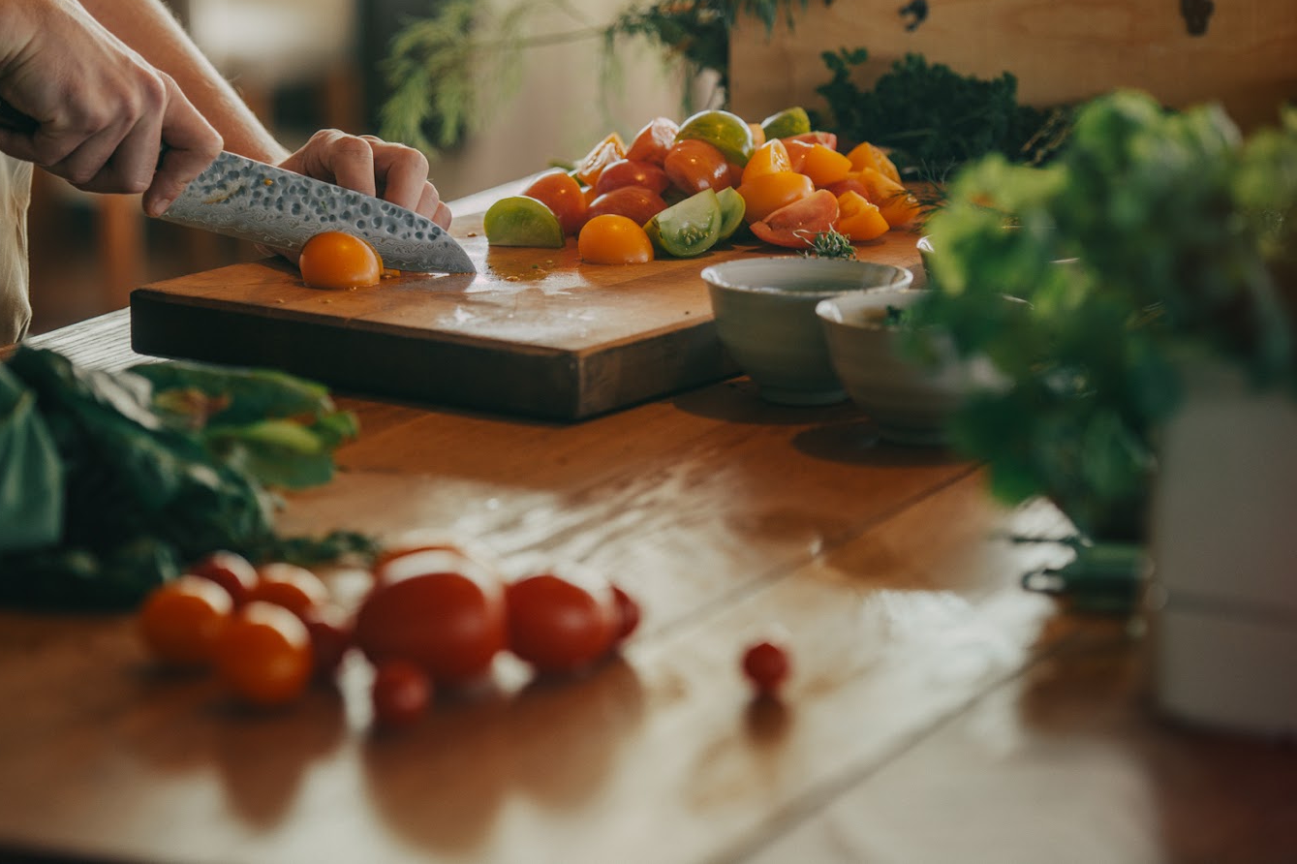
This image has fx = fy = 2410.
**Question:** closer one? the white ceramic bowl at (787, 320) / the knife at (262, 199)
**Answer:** the white ceramic bowl

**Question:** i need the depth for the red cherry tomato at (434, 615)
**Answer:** 3.0 feet

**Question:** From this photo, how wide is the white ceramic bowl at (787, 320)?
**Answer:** 0.3 feet

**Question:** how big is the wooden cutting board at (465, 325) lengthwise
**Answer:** 1.4 feet

